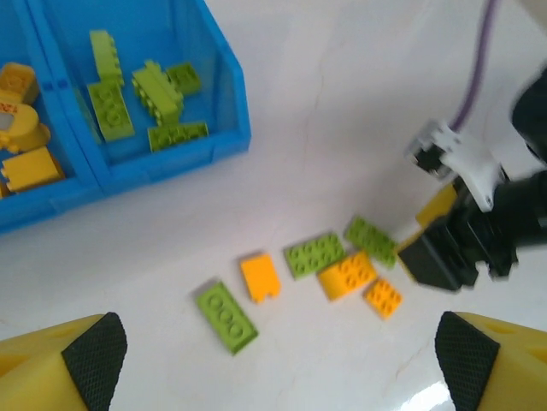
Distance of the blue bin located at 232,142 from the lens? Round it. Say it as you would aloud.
thirty-four centimetres
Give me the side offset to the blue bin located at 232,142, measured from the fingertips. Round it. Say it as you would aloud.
left five centimetres
